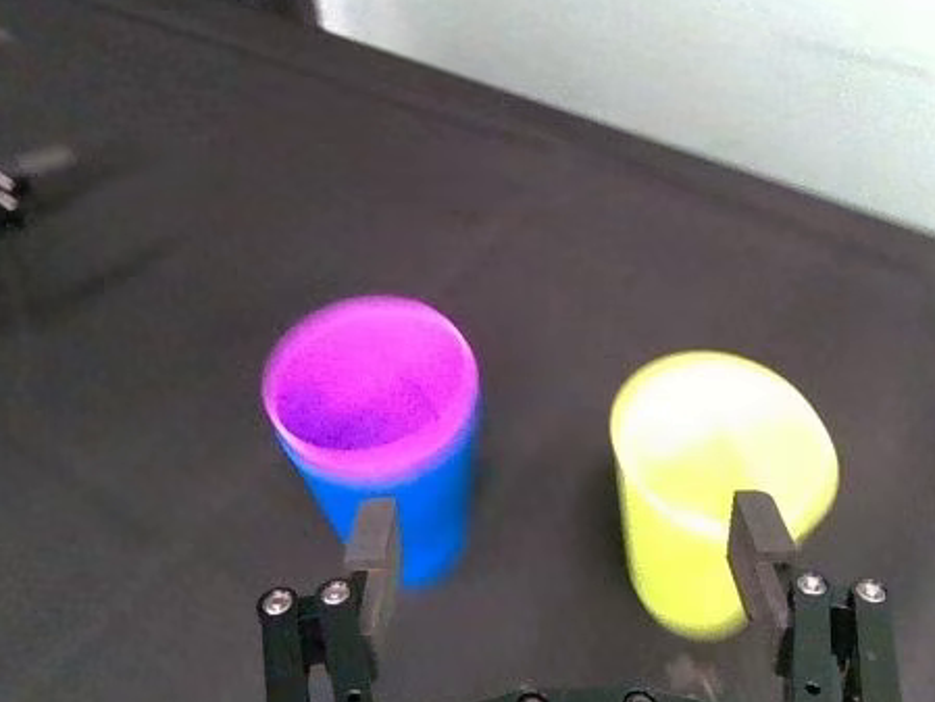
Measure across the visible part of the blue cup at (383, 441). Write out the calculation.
Actual size ≈ 6.1 cm
Edge pixels: (308, 489), (477, 382)
Size in pixels = √((477 − 308)² + (489 − 382)²) = 200 px
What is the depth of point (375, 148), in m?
0.514
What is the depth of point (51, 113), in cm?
55.9
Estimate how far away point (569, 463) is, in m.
0.337
